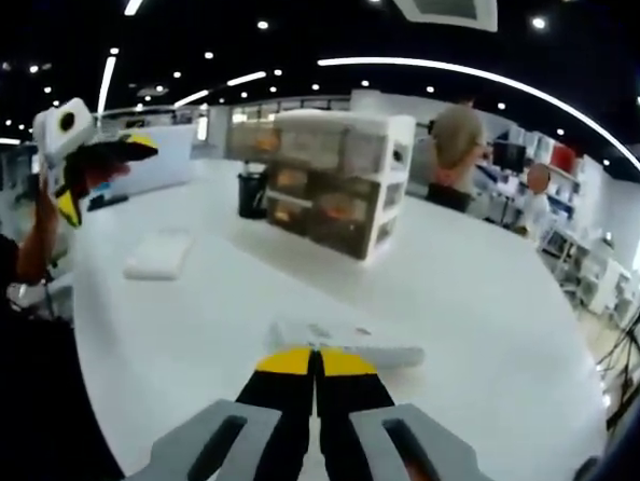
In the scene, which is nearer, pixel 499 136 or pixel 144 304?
pixel 144 304

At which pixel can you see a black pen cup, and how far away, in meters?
[252,194], 0.490 meters

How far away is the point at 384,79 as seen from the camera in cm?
374.3

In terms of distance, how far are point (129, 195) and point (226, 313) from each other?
2.442 ft

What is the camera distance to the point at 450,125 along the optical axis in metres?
1.27

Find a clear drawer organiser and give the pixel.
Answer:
(325, 186)

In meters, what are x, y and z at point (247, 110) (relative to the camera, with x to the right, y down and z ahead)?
(-1.863, -3.338, 4.981)

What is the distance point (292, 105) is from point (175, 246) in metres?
5.53

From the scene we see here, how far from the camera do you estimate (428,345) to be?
0.691ft

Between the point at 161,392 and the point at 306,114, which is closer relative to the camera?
the point at 161,392

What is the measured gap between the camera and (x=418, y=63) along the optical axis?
2356 millimetres

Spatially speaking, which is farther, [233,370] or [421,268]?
[421,268]

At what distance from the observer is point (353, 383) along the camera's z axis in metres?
0.07

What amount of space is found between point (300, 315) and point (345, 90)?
5371mm

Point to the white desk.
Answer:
(487, 299)

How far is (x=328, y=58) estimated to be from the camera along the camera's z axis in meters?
2.95

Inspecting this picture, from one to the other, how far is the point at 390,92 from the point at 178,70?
461.9cm

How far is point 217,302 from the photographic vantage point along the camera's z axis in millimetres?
241

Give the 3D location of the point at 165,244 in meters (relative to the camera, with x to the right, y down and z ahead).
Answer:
(-0.256, 0.006, 0.317)

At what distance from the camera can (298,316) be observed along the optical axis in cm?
24.1
